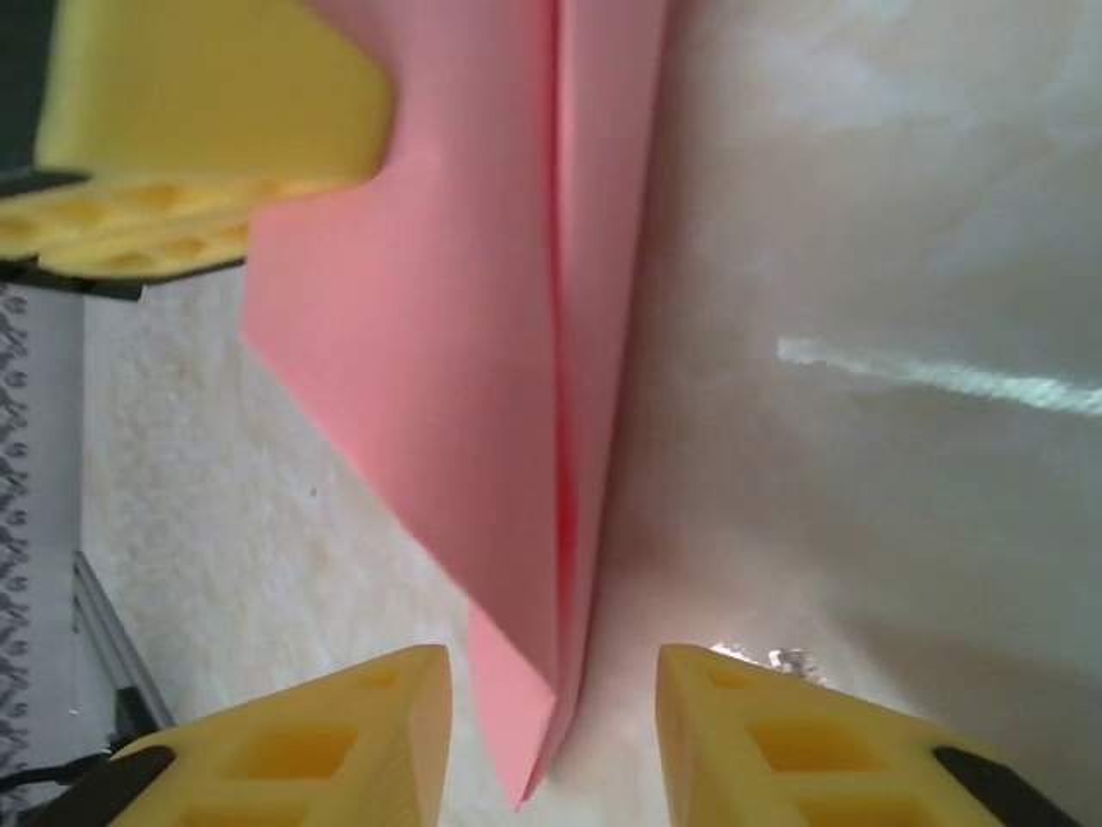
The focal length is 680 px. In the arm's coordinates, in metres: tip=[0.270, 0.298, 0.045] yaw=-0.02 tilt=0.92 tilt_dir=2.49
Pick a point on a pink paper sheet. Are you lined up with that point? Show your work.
Pink paper sheet: pixel (438, 305)
Spot straight below the gripper: (710, 626)
Error right in the image ~ -0.012 m
Error up in the image ~ 0.052 m
Image right, in the arm's axes = (cos(yaw), sin(yaw)) = (cos(-0.02), sin(-0.02)) = (1.000, -0.020)
Image up, in the arm's axes = (-sin(yaw), cos(yaw)) = (0.020, 1.000)
Move = error right * image right + error up * image up = -0.012 * (1.000, -0.020) + 0.052 * (0.020, 1.000) = (-0.011, 0.052) m
Target = tip + move = (0.270, 0.298) + (-0.011, 0.052) = (0.259, 0.350) m
Length of the move = sqrt((-0.011)**2 + 0.052**2) = 0.053 m
Lined up (within 0.02 m)? 0.053 >= 0.02, so no
